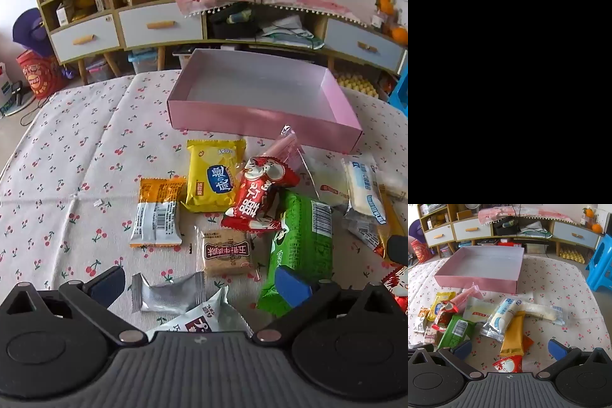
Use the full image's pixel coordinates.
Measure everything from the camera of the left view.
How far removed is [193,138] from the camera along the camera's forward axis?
28.8 centimetres

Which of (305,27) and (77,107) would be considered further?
(305,27)

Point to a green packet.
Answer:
(301,244)

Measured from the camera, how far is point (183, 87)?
1.036 ft

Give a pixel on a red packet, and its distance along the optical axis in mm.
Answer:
(259, 194), 186 mm

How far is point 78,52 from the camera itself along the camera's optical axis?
2.843ft

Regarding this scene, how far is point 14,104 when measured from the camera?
108.4 cm

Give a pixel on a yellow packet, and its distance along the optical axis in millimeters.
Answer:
(212, 175), 226 millimeters

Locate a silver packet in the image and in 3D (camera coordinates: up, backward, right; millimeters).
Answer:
[169, 293], at (-70, -173, -27)

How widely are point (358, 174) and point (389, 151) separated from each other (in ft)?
0.49

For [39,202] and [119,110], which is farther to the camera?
[119,110]

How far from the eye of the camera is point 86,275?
0.20 m

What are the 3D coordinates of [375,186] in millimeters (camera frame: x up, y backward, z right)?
(20, -203, 186)

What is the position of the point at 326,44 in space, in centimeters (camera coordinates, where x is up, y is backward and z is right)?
(73.8, -78.2, 56.6)

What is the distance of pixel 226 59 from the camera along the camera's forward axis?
0.37 meters

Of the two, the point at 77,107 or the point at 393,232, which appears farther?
the point at 77,107

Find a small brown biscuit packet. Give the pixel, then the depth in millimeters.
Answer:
[226,252], 184 millimeters

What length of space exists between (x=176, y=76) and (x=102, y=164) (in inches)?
9.29

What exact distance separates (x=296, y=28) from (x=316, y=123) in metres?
0.92

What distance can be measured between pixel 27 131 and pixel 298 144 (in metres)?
0.47

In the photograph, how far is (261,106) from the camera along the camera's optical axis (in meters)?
0.33

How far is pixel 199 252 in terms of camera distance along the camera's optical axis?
0.650 feet

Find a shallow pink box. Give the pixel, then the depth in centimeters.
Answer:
[251,122], 27.2 centimeters
